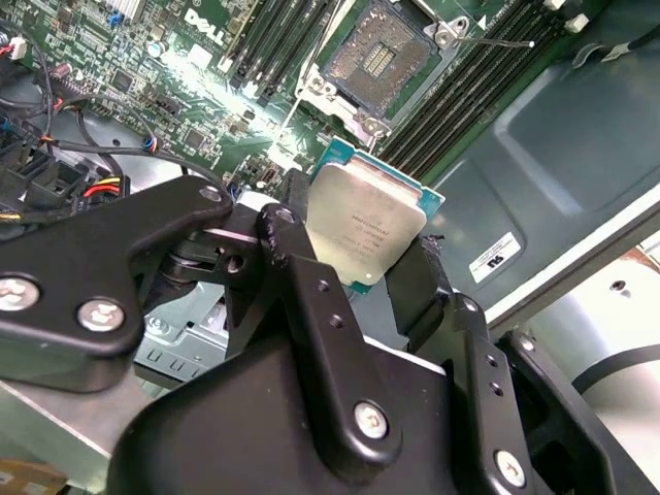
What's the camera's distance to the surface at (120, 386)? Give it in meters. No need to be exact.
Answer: About 0.06 meters from the camera.
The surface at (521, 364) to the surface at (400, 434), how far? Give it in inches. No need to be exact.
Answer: ~2 inches
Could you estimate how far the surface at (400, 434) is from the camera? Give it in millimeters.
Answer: That's 62 millimeters.
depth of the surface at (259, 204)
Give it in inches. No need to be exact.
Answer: Around 5 inches.
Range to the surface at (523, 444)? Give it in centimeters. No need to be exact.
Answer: I'd estimate 7 centimeters.
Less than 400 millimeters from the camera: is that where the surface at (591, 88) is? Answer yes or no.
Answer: Yes.
